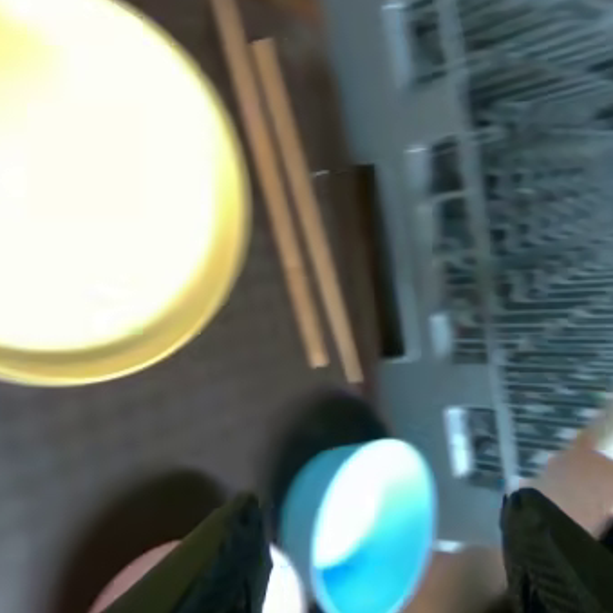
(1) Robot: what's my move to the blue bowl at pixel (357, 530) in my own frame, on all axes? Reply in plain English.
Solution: Approximately 16 mm to the left, 264 mm down and 249 mm forward.
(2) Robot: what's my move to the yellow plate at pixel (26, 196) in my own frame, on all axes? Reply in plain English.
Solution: Approximately 163 mm to the left, 2 mm up and 195 mm forward.
